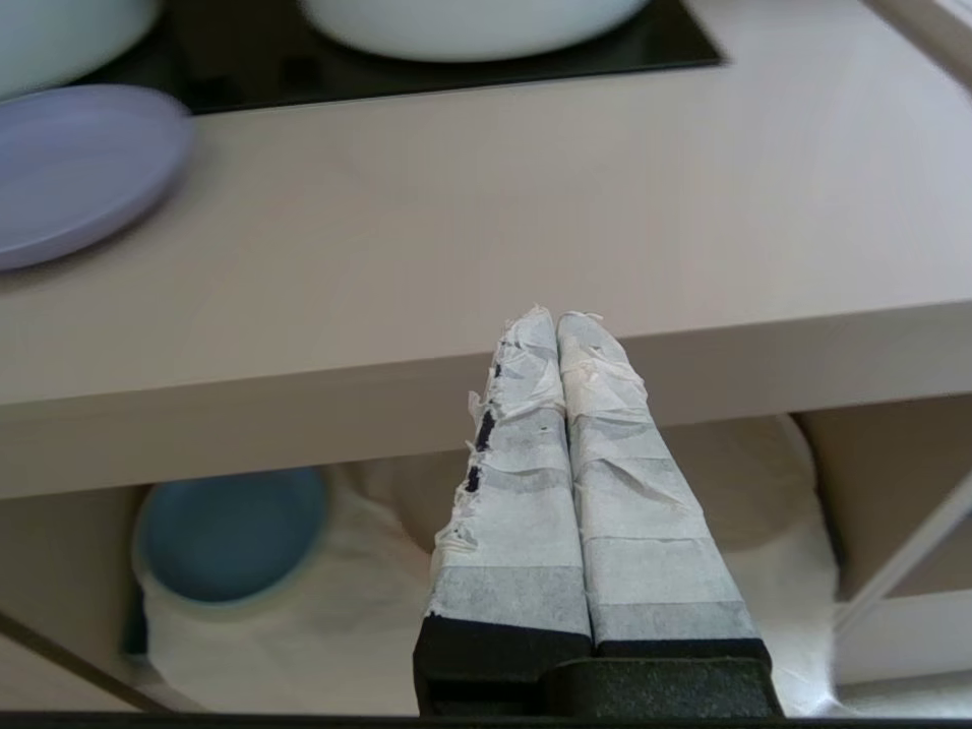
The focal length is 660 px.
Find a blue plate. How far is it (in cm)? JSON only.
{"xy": [230, 530], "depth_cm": 72.2}
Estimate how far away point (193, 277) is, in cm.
37.4
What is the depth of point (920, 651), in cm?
88.4
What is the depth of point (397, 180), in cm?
42.8
